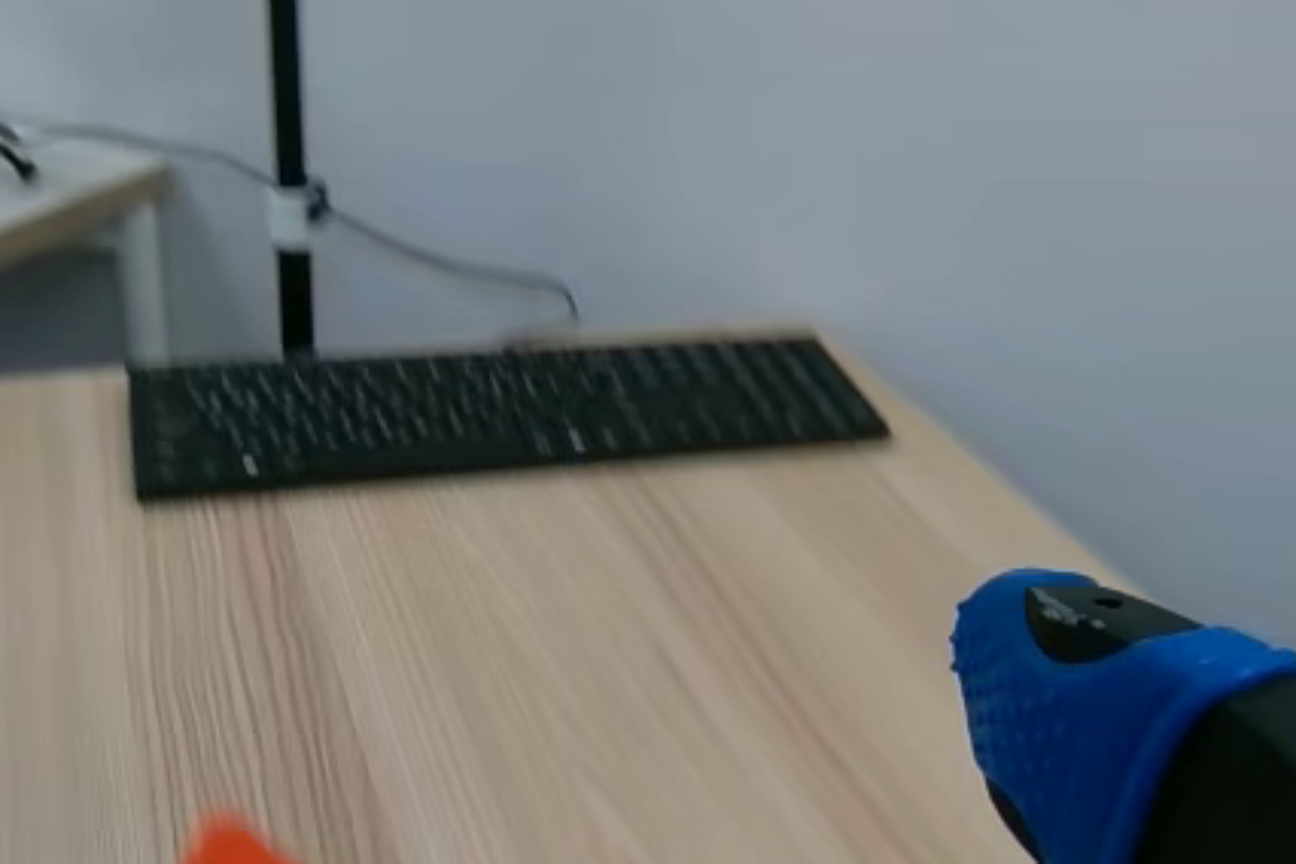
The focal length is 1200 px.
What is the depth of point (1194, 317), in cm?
71.1
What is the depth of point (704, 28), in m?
0.735
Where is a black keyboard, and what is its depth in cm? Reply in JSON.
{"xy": [324, 421], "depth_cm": 61.9}
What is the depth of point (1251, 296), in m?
0.692
